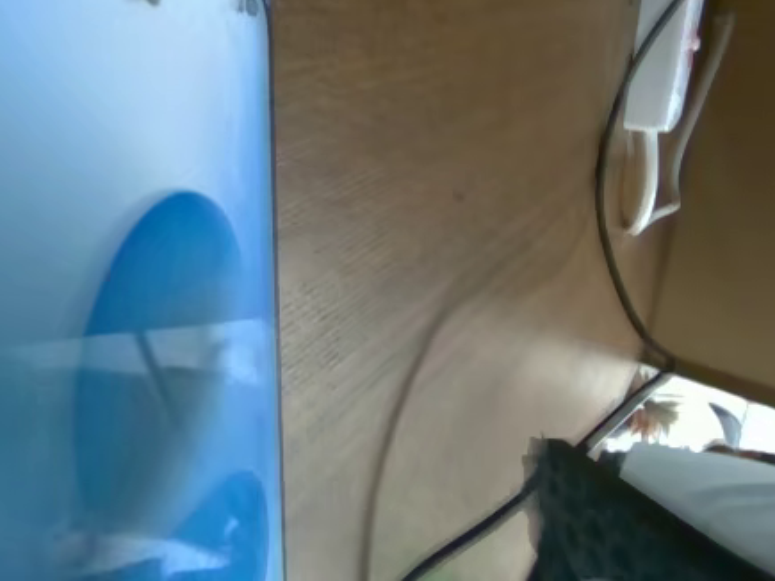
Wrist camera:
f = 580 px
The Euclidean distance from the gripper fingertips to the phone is 6.2 cm.
